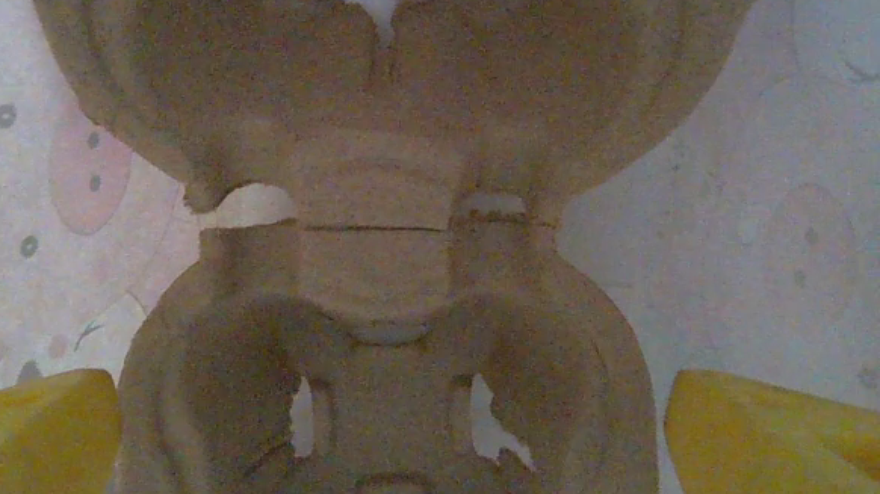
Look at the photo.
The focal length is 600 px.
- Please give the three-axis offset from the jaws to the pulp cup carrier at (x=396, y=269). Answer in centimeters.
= right by 0.1, then up by 0.5, then forward by 3.0
